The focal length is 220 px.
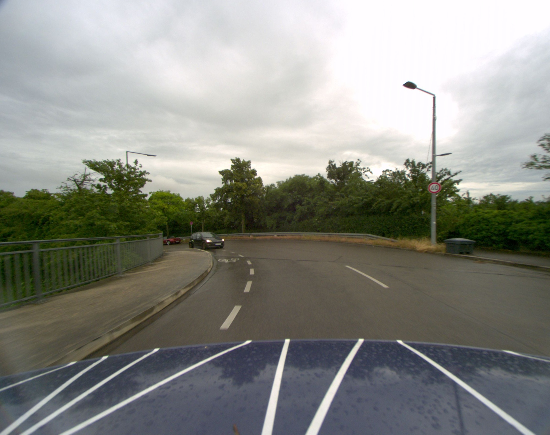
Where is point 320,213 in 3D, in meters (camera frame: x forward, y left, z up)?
(23.18, -4.96, 0.47)

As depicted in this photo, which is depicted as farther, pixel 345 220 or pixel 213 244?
pixel 345 220

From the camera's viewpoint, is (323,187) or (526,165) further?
(323,187)

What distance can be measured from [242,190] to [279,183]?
5365 millimetres

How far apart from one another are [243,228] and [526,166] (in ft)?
96.7

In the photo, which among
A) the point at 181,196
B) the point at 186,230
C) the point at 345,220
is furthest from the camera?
the point at 186,230

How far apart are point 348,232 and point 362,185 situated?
176 inches

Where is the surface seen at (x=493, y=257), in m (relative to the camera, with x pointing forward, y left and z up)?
(9.34, -10.12, -1.82)

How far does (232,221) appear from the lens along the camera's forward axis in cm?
3456

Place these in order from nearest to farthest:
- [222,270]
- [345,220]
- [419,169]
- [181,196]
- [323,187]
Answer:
[222,270] < [419,169] < [345,220] < [323,187] < [181,196]

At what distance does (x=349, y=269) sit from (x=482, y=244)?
917cm

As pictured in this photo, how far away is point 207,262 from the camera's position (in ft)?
33.1

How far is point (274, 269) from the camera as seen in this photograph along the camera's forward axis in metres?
8.66

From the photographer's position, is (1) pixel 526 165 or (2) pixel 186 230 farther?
(2) pixel 186 230

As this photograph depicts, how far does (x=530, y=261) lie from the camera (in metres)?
7.97

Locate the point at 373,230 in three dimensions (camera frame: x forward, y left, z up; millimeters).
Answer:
(17822, -8314, -1126)

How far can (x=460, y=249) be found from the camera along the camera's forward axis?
367 inches

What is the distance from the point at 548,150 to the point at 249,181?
24.9 meters

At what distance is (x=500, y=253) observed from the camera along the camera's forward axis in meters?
10.4

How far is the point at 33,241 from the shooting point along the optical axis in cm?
1552

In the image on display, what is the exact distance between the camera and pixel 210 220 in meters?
33.0

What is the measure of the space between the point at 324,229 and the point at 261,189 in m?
10.8

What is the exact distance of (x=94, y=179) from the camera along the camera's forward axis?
15217mm
